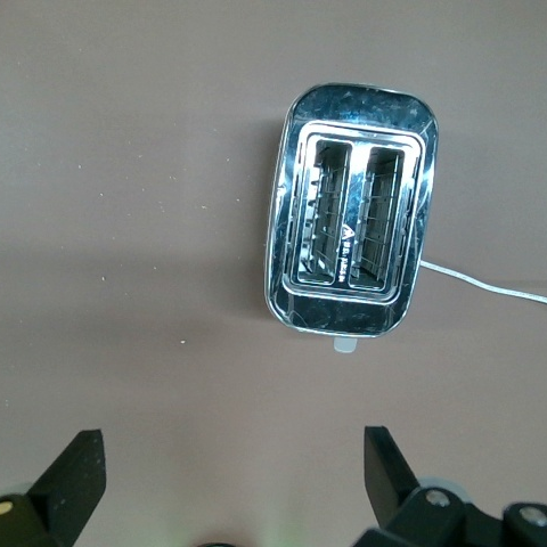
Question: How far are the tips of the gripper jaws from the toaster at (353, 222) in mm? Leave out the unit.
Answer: 305

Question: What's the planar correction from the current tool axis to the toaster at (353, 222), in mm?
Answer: 101 right, 79 up

